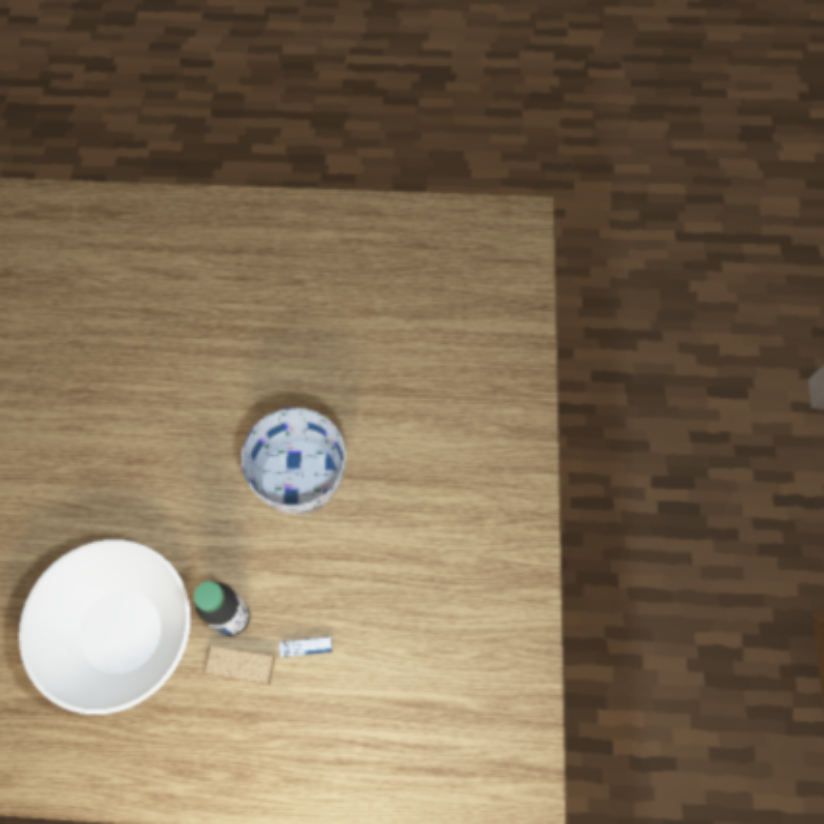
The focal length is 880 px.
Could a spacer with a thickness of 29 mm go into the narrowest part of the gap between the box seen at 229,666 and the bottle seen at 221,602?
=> No
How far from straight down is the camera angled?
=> 22°
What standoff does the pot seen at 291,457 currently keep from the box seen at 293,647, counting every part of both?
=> 150 mm
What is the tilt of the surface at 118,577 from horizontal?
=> 49°
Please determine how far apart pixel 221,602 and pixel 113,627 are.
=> 208 mm
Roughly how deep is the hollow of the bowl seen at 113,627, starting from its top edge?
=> 61 mm
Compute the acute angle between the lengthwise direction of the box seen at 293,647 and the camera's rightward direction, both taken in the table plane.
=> 7°
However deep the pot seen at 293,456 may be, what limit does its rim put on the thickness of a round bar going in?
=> 122 mm
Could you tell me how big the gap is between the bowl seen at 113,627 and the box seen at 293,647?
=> 110 mm
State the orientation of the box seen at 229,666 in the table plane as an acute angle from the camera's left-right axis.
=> 8°
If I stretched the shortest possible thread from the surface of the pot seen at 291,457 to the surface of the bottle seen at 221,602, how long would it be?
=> 108 mm
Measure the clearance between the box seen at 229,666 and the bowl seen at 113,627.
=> 37 mm
